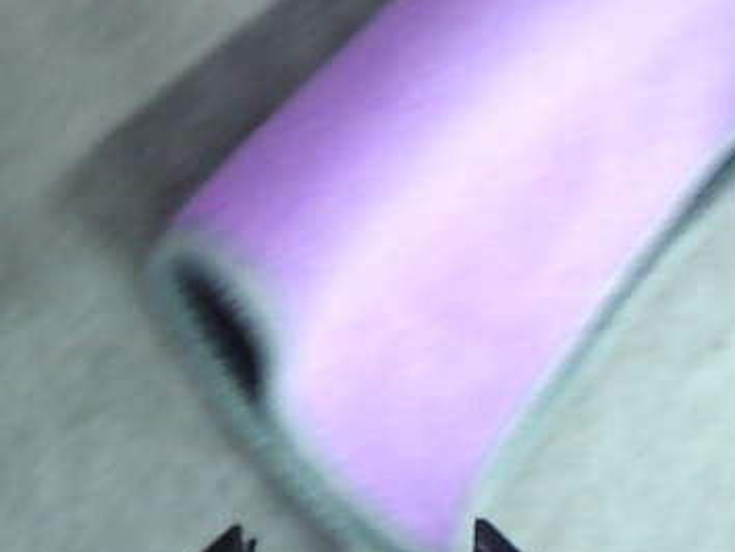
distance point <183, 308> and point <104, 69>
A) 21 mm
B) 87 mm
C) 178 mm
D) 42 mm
D
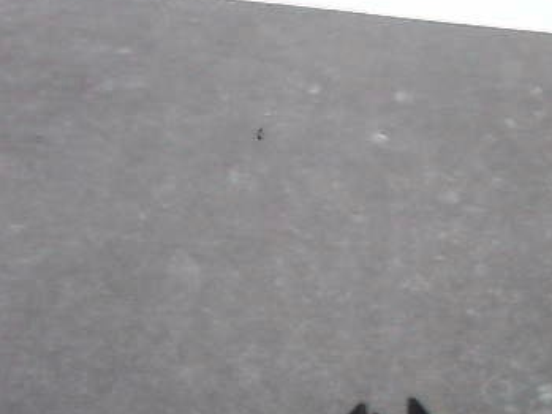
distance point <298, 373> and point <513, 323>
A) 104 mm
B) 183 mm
A
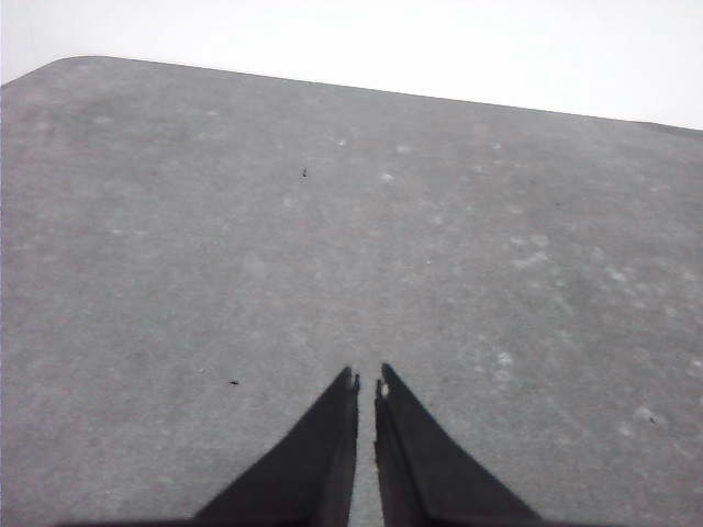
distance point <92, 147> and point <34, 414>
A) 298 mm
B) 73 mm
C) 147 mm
A
